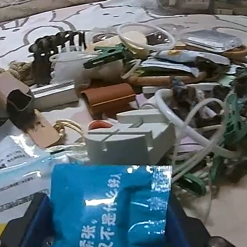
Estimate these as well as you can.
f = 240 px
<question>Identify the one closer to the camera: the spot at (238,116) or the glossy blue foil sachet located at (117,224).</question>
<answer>The spot at (238,116) and the glossy blue foil sachet located at (117,224) differ in depth, and the closer of them is the glossy blue foil sachet located at (117,224).</answer>
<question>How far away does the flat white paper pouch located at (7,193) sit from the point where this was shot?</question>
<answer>The depth at the flat white paper pouch located at (7,193) is 4.6 inches.</answer>
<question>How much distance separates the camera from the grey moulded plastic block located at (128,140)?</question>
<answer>The distance from the camera to the grey moulded plastic block located at (128,140) is 5.1 inches.</answer>
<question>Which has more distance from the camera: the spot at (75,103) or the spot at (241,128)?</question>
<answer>Between the spot at (241,128) and the spot at (75,103), the object deeper in the scene is the spot at (75,103).</answer>
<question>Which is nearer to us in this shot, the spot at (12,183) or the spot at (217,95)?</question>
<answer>Measured from the camera, the closer of the spot at (12,183) and the spot at (217,95) is the spot at (12,183).</answer>
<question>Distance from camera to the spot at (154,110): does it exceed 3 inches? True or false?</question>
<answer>true</answer>
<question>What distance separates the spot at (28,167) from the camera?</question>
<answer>In camera coordinates, the spot at (28,167) has a depth of 5.2 inches.</answer>
